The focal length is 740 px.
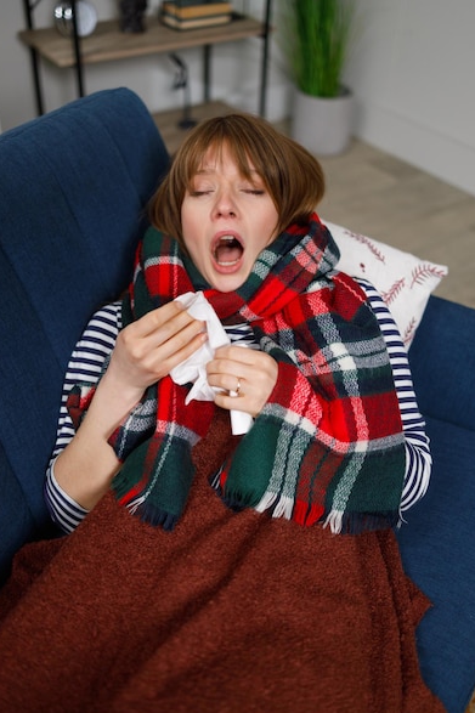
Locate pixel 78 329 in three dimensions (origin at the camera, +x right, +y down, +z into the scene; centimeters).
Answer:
(-27, -5, 126)

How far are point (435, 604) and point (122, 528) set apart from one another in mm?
522

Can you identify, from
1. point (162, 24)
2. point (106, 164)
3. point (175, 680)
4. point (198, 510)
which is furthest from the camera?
point (162, 24)

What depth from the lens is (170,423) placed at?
3.73ft

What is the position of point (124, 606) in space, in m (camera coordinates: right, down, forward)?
(-0.15, 0.34, 1.00)

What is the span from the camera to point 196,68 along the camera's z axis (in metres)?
3.53

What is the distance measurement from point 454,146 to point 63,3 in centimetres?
173

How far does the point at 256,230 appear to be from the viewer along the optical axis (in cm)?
123

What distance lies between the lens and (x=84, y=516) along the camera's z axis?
3.81 feet

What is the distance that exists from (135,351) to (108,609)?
0.35 meters

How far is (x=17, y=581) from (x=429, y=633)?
634mm

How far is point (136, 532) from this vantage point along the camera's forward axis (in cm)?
107

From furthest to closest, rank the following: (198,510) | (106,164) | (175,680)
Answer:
(106,164) > (198,510) > (175,680)

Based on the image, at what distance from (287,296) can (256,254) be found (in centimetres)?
9

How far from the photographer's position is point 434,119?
3.27 m

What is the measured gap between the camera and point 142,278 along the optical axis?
125 cm

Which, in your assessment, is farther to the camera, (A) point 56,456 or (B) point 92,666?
(A) point 56,456

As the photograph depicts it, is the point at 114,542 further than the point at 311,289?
No

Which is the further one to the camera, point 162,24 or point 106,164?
point 162,24

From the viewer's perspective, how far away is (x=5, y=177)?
3.87ft

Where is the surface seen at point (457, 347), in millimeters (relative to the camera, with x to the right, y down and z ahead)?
(459, -18, 1543)

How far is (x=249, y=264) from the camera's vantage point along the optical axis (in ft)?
4.08

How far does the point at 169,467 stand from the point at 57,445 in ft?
0.70
